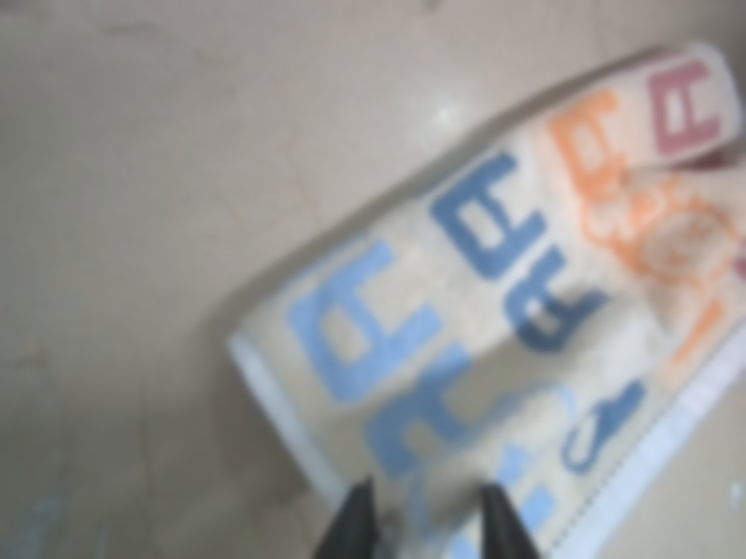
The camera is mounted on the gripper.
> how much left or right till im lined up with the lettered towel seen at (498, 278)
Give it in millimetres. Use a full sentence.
The arm's lateral step to align the jaws with the lettered towel seen at (498, 278) is 26mm right.
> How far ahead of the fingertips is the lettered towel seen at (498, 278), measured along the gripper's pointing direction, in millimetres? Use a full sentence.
Along the tool axis, the lettered towel seen at (498, 278) sits beyond the tool tip by 73mm.
